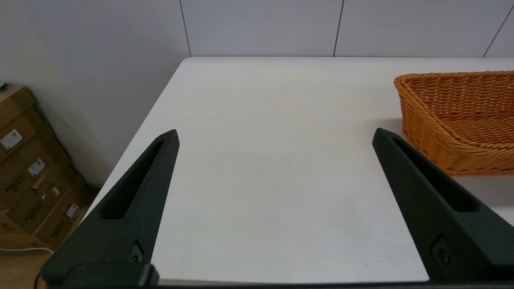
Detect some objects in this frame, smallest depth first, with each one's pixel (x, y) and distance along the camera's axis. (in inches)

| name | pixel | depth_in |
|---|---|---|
| brown wicker basket | [463, 123] | 18.1 |
| brown cardboard box | [14, 100] | 31.9 |
| brown cardboard box | [13, 163] | 32.6 |
| brown cardboard box | [17, 132] | 32.7 |
| brown cardboard box | [31, 210] | 35.6 |
| brown cardboard box | [31, 241] | 37.0 |
| brown cardboard box | [50, 161] | 37.9 |
| brown cardboard box | [54, 228] | 39.6 |

